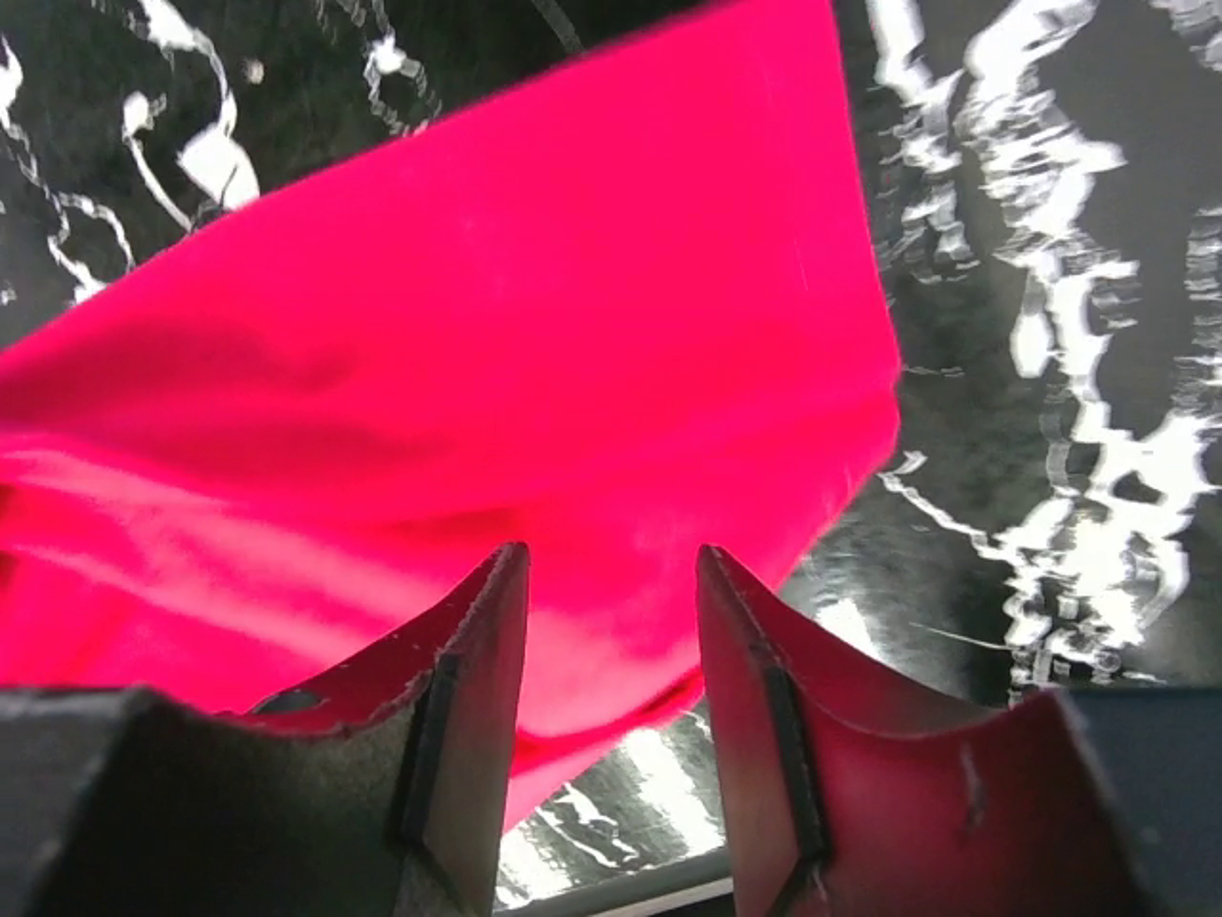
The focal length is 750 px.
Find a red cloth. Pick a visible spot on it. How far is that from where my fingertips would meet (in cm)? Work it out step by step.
Where the fingertips would meet: pixel (609, 564), depth ≈ 14.9 cm
Red cloth: pixel (575, 323), depth ≈ 17.5 cm
Ahead = object depth − fingertip depth = 17.5 − 14.9 = 2.6 cm
Right of the fingertips ≈ -0.8 cm
Down from the fingertips ≈ -5.3 cm
Total distance = √(ahead² + right² + down²) = √(2.6² + (-0.8)² + (-5.3)²) = 6.0 cm
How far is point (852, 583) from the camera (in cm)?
21.2
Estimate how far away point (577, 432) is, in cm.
18.6
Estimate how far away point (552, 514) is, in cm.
19.6
